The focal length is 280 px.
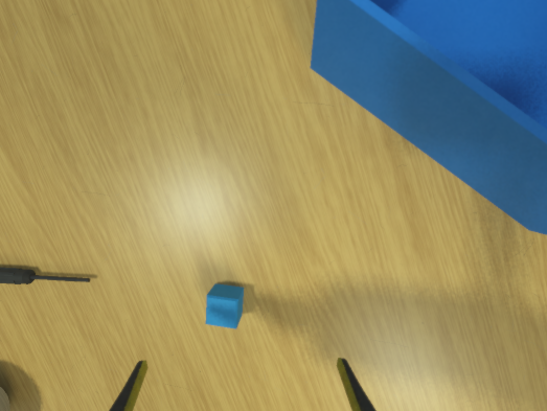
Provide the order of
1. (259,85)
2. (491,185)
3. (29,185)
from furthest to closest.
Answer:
1. (29,185)
2. (259,85)
3. (491,185)

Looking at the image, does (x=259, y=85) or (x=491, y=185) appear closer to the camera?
(x=491, y=185)

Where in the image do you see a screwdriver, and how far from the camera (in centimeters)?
(12, 275), 18.5 centimeters

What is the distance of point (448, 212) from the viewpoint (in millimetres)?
166

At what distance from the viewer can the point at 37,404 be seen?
0.693 feet

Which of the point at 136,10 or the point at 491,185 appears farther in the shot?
the point at 136,10

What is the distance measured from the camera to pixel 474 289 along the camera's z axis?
17.0 cm

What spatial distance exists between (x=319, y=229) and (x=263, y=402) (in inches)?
5.20

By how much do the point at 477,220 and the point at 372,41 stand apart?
12.1 cm

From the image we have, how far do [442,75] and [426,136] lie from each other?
5.4 centimetres

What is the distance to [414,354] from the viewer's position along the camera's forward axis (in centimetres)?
17.7

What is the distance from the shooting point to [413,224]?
0.552 feet

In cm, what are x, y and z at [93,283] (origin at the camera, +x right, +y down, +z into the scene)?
(-13.3, 5.8, 19.2)

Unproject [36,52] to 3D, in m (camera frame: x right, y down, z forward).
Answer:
(-0.155, -0.098, 0.176)

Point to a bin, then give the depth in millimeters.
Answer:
(451, 106), 104 millimeters

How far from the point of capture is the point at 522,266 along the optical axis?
0.17 m

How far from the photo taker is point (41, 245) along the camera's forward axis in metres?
0.19

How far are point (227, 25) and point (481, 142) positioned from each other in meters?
0.14

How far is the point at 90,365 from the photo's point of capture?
0.660 ft

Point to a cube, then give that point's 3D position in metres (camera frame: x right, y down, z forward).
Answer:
(224, 305), at (-0.031, 0.062, 0.164)
